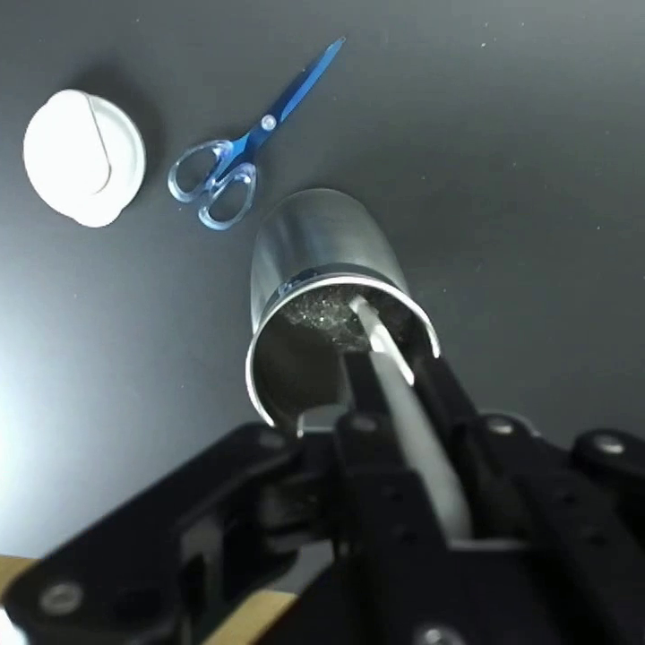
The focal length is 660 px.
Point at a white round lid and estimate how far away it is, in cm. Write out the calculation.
Pixel: (84, 155)
Opposite edges: (28, 127), (140, 185)
Size in pixels = √((140 - 28)² + (185 - 127)²) = 126 px
Actual size ≈ 8.8 cm
Distance = focal length · actual size / size in pixels = 660 · 8.8 / 126 = 46.1 cm
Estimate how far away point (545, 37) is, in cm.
45.2
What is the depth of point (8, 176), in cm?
49.4
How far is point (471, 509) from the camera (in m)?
0.122
